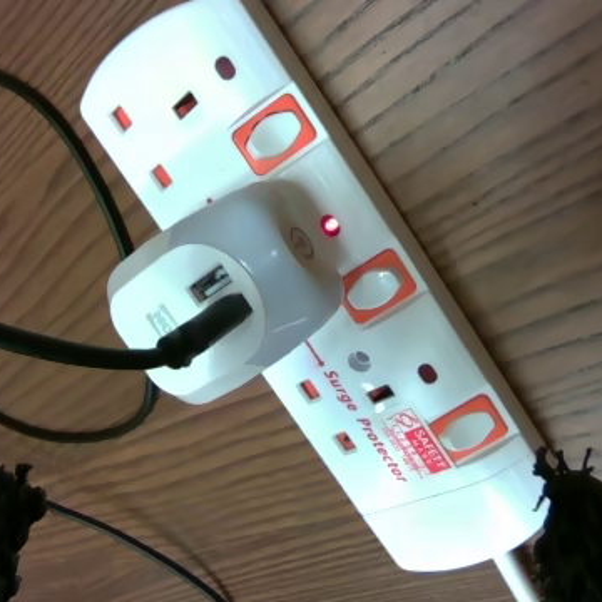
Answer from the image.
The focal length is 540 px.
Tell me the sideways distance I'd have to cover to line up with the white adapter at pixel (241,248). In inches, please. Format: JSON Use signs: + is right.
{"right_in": -0.5}
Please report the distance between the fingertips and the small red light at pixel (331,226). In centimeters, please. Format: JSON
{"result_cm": 8.8}
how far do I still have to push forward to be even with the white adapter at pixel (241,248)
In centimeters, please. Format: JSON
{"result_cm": 5.8}
